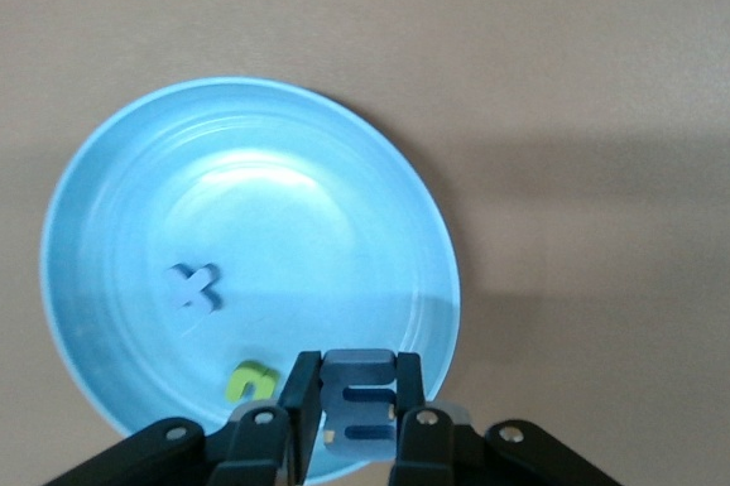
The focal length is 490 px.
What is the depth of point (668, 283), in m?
0.231
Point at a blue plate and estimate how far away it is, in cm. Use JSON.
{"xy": [236, 224], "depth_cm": 24.2}
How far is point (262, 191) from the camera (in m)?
0.238
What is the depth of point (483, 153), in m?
0.229
